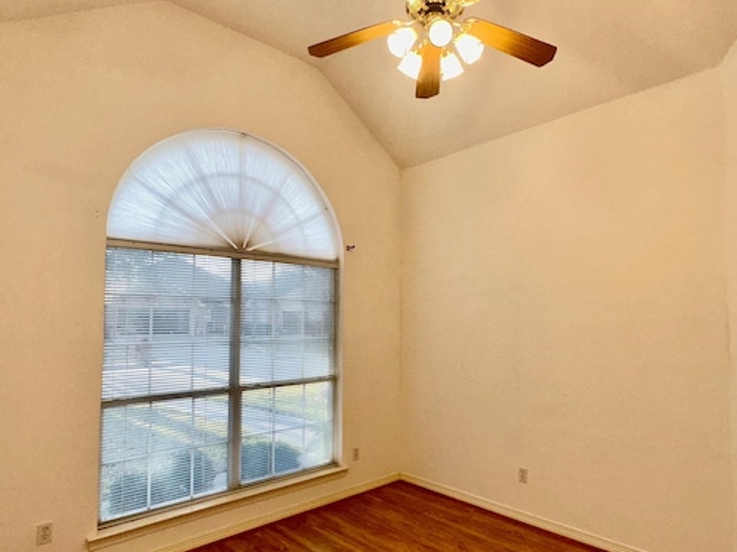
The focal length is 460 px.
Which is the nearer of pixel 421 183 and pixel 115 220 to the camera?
pixel 115 220

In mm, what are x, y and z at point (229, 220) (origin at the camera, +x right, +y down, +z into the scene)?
(-1004, -397, 3499)

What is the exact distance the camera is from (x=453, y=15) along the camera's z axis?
6.69 feet

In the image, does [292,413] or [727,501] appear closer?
[727,501]

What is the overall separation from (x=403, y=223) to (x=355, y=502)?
100 inches

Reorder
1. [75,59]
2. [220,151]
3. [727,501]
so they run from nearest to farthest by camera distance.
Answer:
[727,501], [75,59], [220,151]

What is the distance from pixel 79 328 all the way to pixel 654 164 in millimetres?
3585

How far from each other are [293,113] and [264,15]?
68 centimetres

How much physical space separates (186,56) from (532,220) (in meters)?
2.68

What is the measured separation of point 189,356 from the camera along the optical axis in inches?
128

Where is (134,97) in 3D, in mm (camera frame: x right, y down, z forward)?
(-1447, -1104, 3078)

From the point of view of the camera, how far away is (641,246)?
9.27 feet

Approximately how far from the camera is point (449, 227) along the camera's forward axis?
4.08 metres

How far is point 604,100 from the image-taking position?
3043mm

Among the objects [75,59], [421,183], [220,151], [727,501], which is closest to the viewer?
[727,501]

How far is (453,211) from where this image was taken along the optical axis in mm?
4046

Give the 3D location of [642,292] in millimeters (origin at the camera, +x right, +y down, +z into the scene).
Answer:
(1732, 104, 2789)

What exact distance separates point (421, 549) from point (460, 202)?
2.70m

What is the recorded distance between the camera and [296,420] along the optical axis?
378 centimetres

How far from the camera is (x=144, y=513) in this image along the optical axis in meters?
3.00

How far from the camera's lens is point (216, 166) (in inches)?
136

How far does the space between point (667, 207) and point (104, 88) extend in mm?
3478
